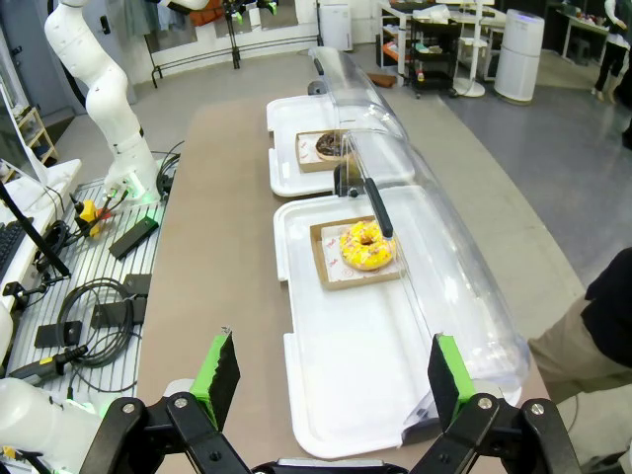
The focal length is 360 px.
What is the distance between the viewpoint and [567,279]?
1507mm

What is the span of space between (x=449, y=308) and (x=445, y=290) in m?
0.021

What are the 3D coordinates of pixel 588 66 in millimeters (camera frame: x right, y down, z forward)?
(4077, -2698, 3769)

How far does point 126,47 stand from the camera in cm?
311.0

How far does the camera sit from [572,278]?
150.3 cm

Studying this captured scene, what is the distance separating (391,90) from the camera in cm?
298.8

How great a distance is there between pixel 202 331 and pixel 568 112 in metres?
3.767

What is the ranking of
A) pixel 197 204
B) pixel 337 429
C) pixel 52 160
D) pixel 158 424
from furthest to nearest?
pixel 52 160 > pixel 197 204 > pixel 337 429 > pixel 158 424

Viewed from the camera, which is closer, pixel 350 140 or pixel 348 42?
pixel 350 140

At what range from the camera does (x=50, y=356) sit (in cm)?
62.0

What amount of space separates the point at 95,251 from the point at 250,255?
0.571 metres

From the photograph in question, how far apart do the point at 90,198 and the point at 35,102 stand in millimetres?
4152

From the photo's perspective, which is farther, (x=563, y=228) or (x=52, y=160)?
(x=52, y=160)

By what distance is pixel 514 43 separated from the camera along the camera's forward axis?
246.5cm

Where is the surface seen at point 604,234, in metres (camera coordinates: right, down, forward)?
(1.770, -0.071, 1.697)

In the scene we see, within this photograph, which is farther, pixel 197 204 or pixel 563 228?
pixel 563 228

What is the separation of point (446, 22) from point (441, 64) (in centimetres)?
45.1

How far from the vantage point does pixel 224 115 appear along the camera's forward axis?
1032 millimetres

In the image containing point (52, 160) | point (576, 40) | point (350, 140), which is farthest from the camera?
point (576, 40)

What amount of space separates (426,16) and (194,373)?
3070mm

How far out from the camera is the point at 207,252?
0.650m

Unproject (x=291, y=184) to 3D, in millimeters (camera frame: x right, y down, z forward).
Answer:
(-53, -130, 746)

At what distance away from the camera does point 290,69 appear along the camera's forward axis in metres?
3.427
